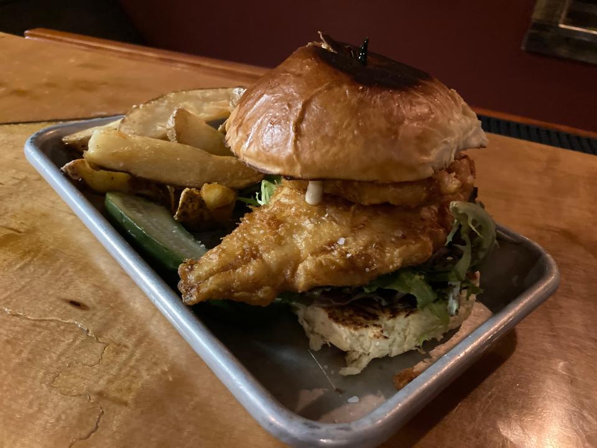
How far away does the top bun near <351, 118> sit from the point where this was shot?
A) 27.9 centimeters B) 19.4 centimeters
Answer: A) 27.9 centimeters
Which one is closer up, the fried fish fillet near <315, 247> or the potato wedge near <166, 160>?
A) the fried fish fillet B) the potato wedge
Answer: A) the fried fish fillet
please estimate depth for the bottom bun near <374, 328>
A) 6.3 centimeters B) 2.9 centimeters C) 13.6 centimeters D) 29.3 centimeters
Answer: D) 29.3 centimeters
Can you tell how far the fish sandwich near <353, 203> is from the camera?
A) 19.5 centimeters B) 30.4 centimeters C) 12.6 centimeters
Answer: B) 30.4 centimeters
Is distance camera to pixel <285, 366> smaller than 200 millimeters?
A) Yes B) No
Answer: B) No
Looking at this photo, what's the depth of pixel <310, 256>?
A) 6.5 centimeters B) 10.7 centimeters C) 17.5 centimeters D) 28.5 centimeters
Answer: D) 28.5 centimeters
